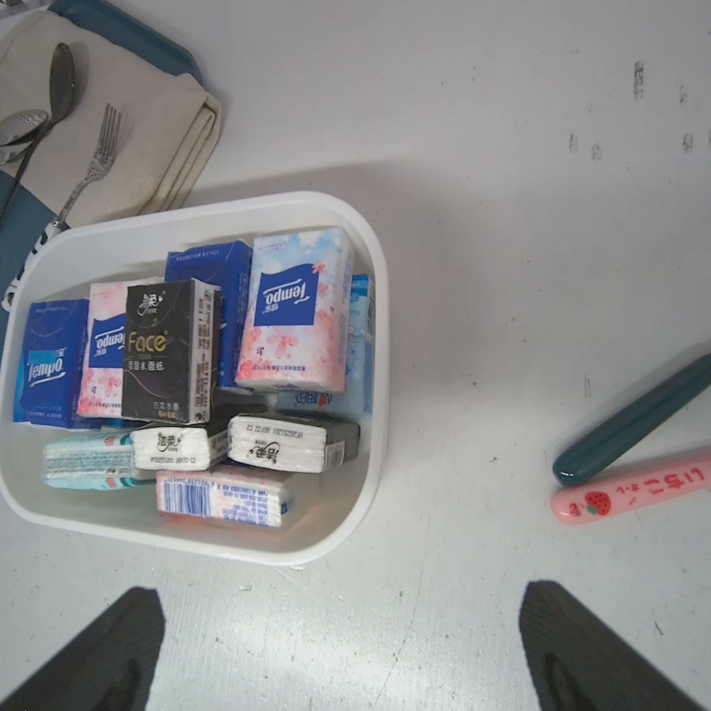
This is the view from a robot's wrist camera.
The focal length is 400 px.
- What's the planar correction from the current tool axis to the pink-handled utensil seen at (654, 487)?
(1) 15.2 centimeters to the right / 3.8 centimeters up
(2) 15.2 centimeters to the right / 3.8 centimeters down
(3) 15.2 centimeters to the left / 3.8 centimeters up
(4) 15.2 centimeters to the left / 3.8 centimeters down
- 2
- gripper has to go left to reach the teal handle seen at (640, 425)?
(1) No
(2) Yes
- 1
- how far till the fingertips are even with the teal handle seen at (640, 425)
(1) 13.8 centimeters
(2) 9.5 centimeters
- 2
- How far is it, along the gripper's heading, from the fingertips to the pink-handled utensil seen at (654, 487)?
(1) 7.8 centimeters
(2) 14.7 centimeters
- 1
